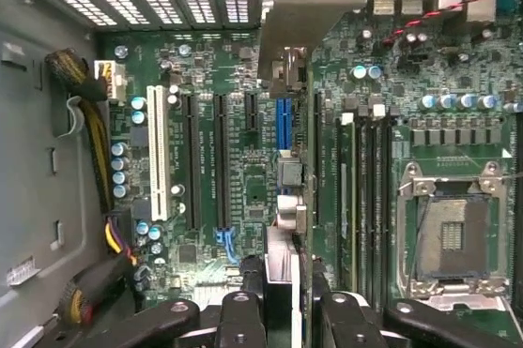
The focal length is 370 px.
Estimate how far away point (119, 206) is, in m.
0.24
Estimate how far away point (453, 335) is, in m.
0.09
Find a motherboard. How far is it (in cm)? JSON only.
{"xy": [244, 176], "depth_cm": 24.8}
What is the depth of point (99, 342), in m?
0.09
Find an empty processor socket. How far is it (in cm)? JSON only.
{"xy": [450, 233], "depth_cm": 25.2}
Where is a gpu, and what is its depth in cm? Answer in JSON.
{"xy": [283, 280], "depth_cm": 12.0}
